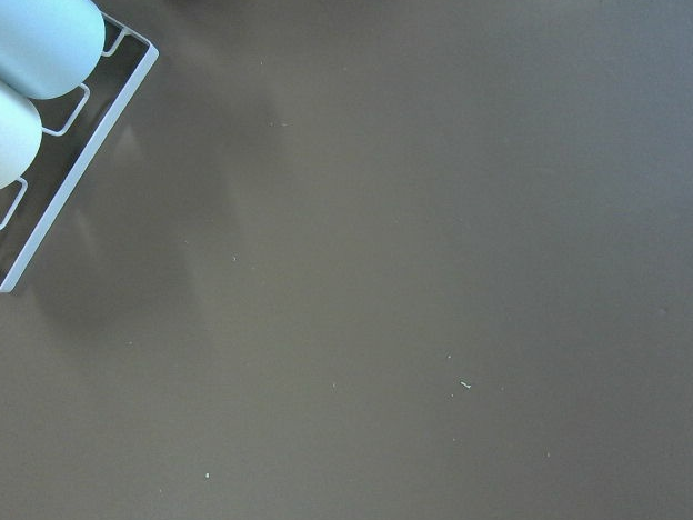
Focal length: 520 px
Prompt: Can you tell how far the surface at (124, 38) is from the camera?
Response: 0.408 metres

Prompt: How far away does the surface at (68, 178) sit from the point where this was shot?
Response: 0.402 metres

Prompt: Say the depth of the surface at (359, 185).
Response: 0.397 metres

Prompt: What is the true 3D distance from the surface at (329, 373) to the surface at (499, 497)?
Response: 0.155 metres

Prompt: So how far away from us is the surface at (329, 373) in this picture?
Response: 0.390 metres

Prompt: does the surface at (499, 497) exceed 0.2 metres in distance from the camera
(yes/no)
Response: yes

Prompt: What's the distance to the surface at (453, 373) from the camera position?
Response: 0.387 metres

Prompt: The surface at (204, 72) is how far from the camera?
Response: 0.407 metres

